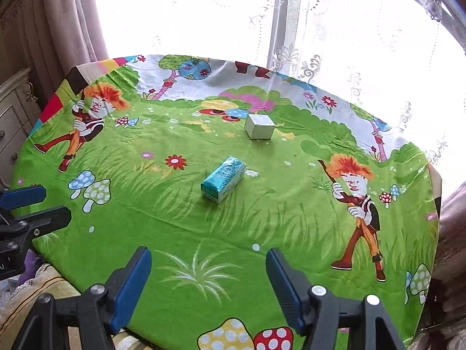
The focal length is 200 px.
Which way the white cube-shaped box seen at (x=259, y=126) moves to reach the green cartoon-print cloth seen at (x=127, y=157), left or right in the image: left.
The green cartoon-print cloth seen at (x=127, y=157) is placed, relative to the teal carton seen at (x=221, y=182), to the left in this shot.
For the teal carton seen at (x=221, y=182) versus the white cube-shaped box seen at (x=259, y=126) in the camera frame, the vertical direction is down.
